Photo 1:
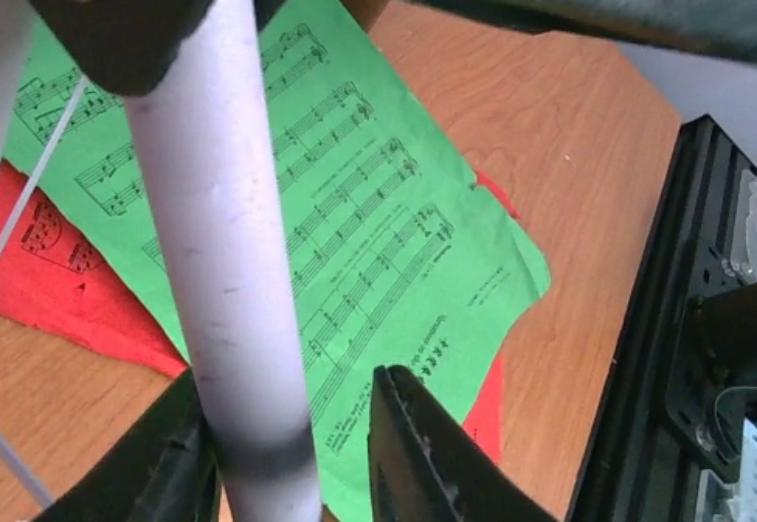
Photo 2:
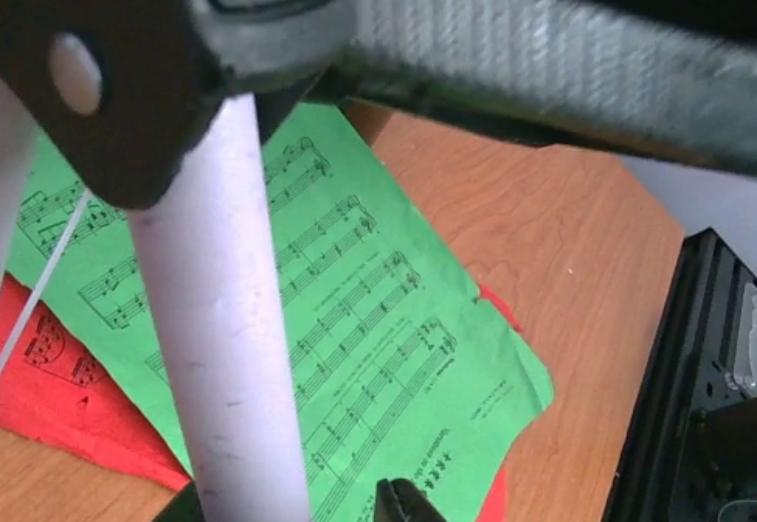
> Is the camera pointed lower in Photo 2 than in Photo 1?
no
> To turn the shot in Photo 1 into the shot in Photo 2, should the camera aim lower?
no
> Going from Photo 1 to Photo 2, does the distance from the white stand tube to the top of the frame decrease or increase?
increase
